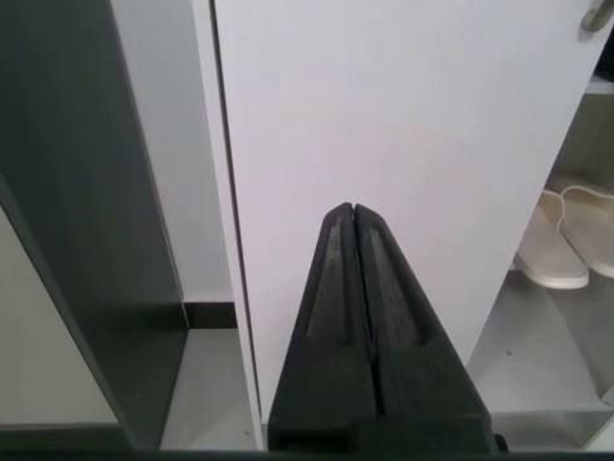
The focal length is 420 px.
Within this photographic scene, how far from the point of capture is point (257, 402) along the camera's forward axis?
51.7cm

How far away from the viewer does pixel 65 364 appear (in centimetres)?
45.7

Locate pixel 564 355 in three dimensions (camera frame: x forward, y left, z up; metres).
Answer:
(0.615, -0.381, -0.185)

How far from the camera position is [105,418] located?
0.534m

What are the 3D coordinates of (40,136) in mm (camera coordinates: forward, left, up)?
(358, 222, 78)

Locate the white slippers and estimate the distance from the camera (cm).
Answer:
(583,237), 48.3 cm

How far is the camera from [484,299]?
1.338 feet

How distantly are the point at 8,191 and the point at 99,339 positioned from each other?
20.4 cm

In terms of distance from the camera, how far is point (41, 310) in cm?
40.1

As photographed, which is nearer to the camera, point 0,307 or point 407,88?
point 407,88

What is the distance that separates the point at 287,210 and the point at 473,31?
0.174 meters

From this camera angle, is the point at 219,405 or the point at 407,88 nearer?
the point at 407,88

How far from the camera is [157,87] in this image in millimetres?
545

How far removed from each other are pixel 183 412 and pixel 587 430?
63.1 centimetres

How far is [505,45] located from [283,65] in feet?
0.450

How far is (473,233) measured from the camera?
1.159ft

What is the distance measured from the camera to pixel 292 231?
34.2cm
